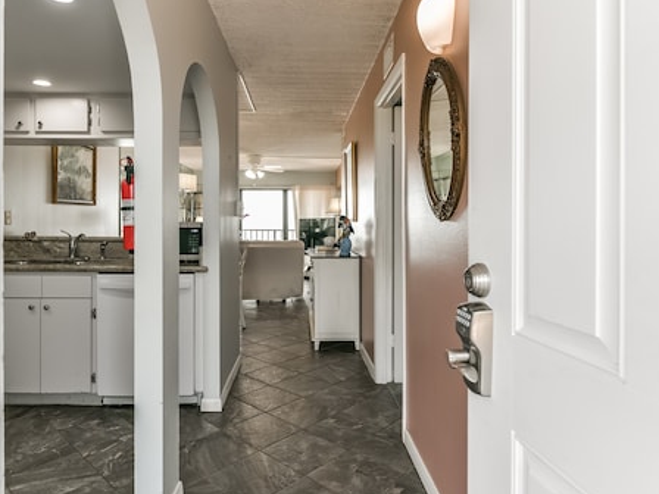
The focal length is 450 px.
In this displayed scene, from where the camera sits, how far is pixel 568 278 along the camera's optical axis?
1.91 feet

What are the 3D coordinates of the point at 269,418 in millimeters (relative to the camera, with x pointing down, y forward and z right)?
(1048, 2765, -371)

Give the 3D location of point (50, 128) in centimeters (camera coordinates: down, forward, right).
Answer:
(-100, 366, -236)

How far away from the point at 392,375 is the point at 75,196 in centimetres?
355

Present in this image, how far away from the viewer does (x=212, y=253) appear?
9.48 ft

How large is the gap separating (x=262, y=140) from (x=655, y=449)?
669cm

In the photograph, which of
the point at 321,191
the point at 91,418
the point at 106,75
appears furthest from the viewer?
the point at 321,191

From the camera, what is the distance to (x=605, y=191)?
1.71 ft

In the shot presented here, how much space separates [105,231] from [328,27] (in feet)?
10.7

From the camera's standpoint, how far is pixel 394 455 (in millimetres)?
2346

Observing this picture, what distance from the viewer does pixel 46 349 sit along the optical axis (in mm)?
2839

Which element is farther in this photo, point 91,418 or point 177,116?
point 91,418

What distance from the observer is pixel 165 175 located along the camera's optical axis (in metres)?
1.67

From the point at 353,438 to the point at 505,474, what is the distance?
6.32 ft

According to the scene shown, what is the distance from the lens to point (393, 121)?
3356 millimetres

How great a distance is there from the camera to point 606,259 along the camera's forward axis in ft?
1.71

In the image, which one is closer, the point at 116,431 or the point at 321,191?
the point at 116,431

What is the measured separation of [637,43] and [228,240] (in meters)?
3.00

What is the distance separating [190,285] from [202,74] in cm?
127

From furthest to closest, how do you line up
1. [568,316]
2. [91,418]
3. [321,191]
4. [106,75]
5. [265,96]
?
[321,191], [265,96], [106,75], [91,418], [568,316]

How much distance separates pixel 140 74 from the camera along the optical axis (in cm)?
158

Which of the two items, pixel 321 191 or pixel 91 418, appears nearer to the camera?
pixel 91 418

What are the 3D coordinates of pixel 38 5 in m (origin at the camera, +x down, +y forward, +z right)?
(-1.30, 2.30, -1.56)
